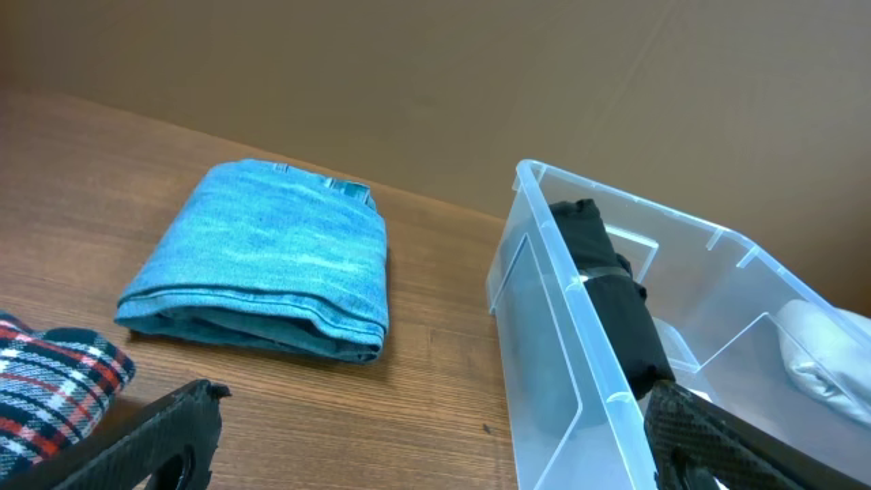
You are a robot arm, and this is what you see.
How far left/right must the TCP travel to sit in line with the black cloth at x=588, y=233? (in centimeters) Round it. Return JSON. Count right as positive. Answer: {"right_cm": 12}
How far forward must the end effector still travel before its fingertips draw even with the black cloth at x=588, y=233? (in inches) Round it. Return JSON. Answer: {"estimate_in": 10}
